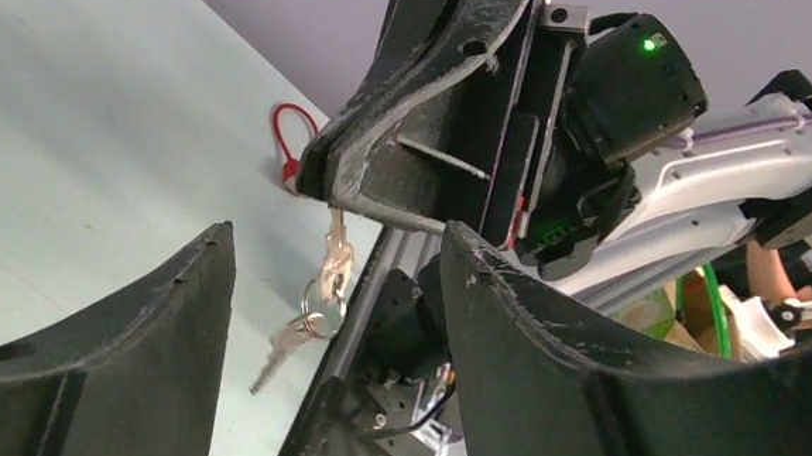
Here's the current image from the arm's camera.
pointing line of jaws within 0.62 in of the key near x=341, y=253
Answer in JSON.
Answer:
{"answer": false}
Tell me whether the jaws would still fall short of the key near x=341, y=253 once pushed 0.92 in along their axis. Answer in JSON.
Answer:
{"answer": false}
